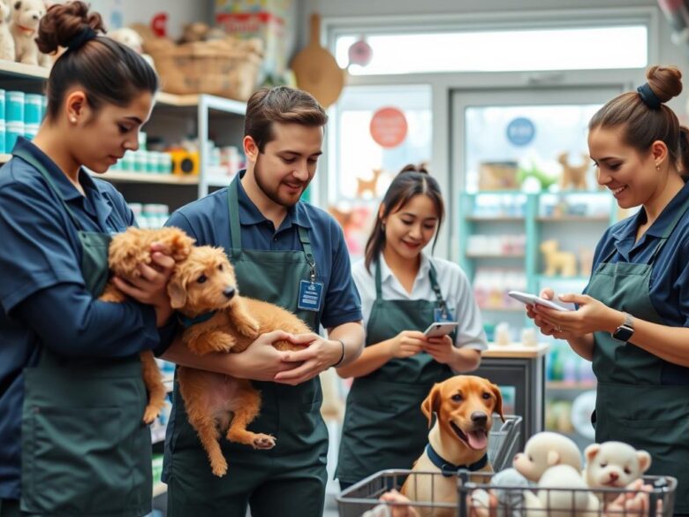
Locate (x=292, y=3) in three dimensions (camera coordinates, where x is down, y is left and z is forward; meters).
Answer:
(-1.93, 0.39, 7.37)

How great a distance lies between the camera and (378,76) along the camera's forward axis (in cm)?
756

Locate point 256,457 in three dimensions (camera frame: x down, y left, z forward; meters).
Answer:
(0.47, 0.21, 2.32)

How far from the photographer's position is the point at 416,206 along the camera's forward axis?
335 centimetres

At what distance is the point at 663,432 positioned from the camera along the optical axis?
2.35 metres

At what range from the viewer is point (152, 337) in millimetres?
1920

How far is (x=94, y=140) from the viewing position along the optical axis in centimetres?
190

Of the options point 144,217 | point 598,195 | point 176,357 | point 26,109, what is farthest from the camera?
point 598,195

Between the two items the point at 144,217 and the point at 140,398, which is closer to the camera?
the point at 140,398

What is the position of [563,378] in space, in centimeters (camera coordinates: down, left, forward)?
(94, -171, 757)

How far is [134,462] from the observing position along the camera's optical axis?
76.0 inches

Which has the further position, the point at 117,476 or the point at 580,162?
the point at 580,162

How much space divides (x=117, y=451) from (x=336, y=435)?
537cm

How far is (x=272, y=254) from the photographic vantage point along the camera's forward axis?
2400 mm

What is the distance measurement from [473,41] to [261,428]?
5.67 m

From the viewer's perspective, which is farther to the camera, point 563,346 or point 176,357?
point 563,346

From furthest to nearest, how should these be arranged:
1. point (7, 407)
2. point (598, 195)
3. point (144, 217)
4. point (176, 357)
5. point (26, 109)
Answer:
point (598, 195) → point (144, 217) → point (26, 109) → point (176, 357) → point (7, 407)

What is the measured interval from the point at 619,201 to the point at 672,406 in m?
0.53

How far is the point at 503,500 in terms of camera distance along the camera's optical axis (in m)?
1.65

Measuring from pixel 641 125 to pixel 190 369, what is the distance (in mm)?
1266

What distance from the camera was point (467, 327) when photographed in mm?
3416

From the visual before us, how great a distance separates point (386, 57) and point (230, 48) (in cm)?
223

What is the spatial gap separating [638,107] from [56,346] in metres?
1.54
